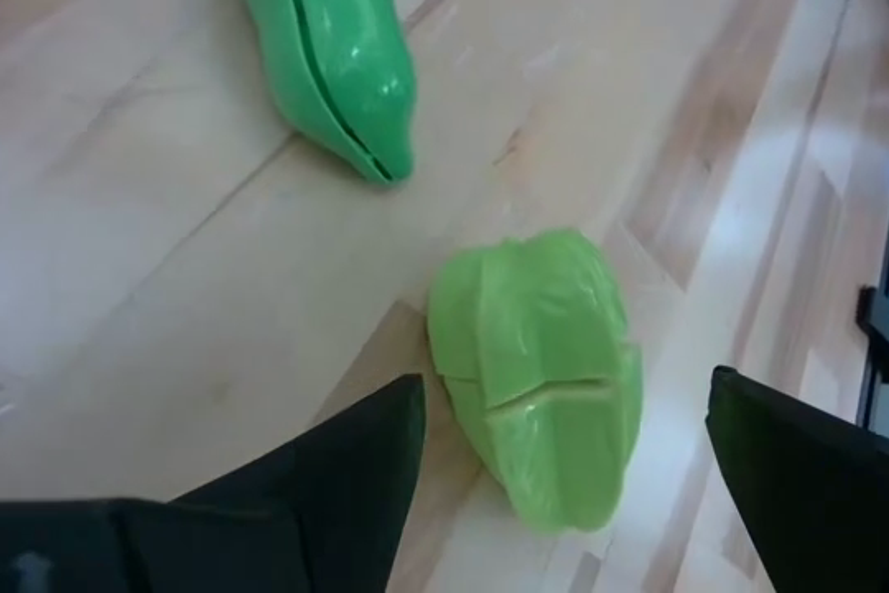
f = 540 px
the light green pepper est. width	0.046 m
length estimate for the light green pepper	0.073 m
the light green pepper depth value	0.114 m
